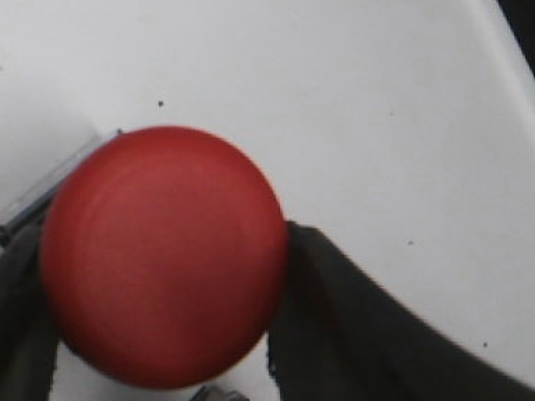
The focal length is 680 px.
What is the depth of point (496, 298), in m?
0.230
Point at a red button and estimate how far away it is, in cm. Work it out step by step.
Location: (165, 241)
Opposite edges: (147, 386), (179, 128)
Apparent size = √((179 − 147)² + (386 − 128)²) = 260 px
Physical size ≈ 3.9 cm
Depth = focal length × physical size ÷ apparent size = 680 × 3.9 ÷ 260 = 10.2 cm
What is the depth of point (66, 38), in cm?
17.6
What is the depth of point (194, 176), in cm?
10.5
